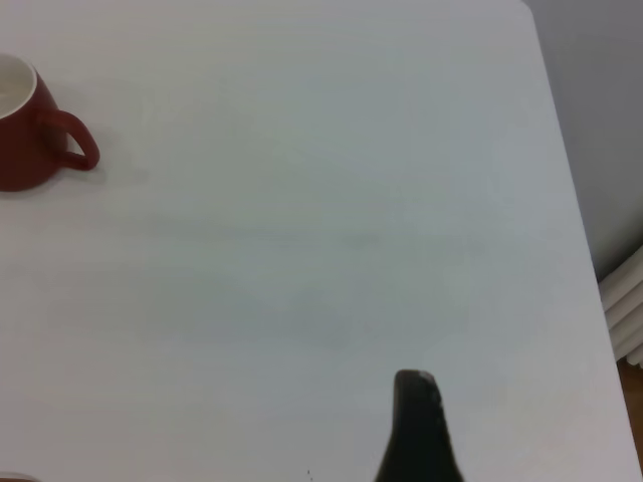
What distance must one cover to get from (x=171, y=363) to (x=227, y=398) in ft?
0.172

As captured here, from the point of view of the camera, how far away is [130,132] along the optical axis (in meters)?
0.583

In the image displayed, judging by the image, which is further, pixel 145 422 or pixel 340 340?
pixel 340 340

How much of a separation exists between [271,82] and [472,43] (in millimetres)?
234

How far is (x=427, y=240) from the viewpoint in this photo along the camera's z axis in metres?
0.553

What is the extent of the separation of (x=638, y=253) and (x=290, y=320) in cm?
82.5

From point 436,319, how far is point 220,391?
187 mm

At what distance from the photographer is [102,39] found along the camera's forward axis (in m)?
0.638

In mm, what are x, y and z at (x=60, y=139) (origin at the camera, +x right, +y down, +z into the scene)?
(-216, -91, 521)

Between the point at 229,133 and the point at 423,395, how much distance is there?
0.512 meters

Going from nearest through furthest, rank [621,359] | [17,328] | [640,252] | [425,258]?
[17,328] < [425,258] < [640,252] < [621,359]

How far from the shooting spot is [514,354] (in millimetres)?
506

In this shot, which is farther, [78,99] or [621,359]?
[621,359]

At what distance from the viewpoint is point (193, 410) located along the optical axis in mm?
461

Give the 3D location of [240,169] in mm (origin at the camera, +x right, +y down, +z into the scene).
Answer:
(-71, -72, 573)

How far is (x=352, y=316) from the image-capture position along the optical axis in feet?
1.672

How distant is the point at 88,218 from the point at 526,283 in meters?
0.386

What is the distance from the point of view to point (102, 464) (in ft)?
1.435

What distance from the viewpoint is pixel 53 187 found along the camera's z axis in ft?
1.788

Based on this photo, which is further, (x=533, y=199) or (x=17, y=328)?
(x=533, y=199)

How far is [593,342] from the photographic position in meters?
0.518

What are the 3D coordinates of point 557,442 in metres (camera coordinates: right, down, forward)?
(0.185, 0.151, 0.473)

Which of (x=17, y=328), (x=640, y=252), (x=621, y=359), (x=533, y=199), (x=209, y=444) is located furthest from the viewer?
(x=621, y=359)
